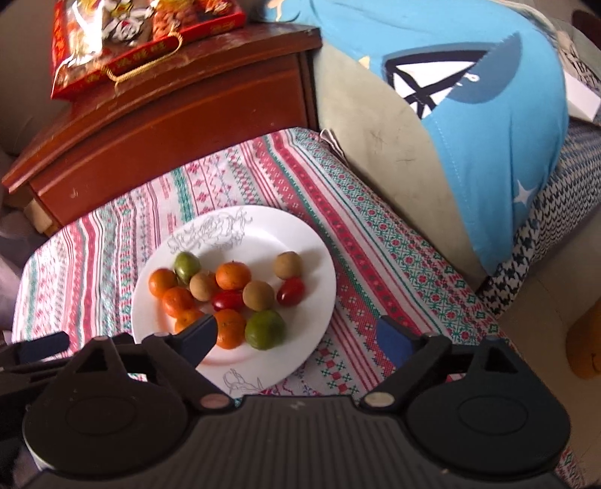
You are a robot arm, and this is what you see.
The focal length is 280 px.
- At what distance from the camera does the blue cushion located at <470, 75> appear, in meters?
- Its depth is about 0.139 meters.
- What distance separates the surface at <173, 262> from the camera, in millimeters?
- I'd say 292 millimeters.
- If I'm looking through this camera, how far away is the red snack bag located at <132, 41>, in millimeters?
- About 334 millimeters.
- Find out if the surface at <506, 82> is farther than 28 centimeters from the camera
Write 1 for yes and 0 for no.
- 0
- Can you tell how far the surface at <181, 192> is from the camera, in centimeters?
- Somewhere near 37.0 centimeters.
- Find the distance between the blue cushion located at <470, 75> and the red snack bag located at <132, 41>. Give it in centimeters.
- Straight line: 54.0 centimeters.
